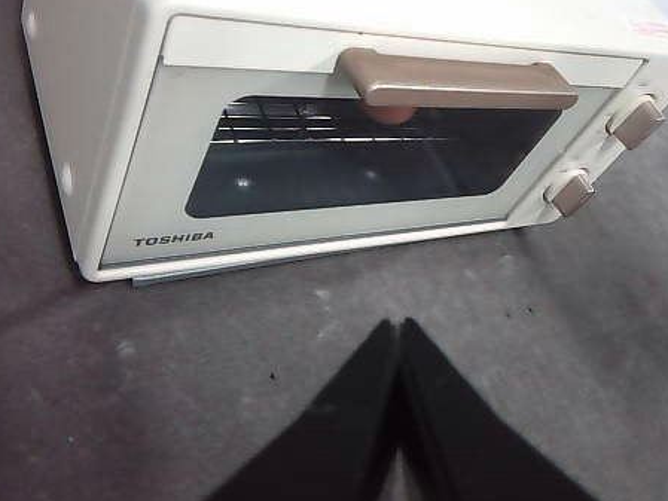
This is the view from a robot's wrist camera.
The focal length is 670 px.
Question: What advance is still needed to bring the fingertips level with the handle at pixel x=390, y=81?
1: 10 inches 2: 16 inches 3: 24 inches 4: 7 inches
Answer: 4

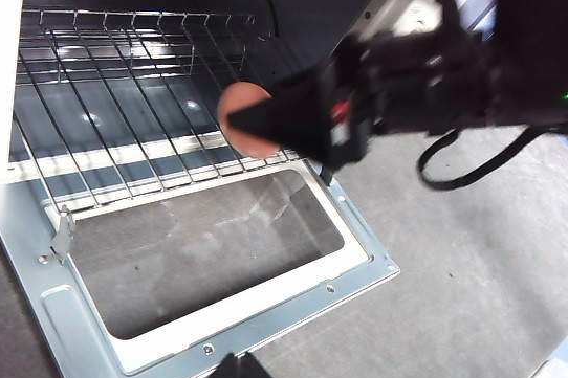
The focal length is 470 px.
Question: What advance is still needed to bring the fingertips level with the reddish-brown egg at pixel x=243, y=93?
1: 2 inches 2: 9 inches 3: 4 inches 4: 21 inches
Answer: 2

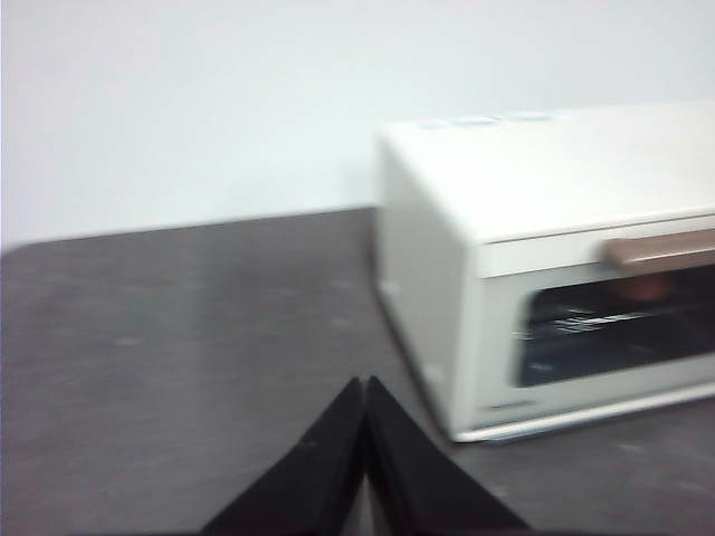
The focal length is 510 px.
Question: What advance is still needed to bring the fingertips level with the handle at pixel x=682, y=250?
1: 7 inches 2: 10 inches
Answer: 1

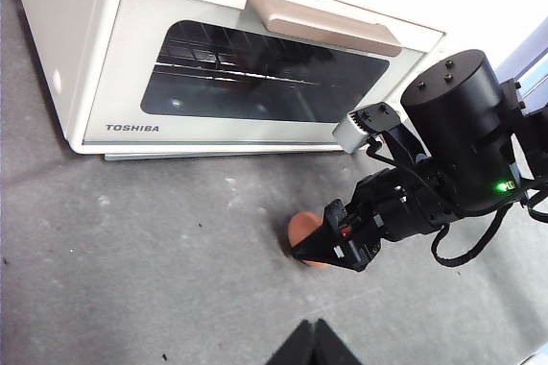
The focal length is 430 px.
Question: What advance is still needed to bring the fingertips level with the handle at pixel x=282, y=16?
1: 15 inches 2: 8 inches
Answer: 2

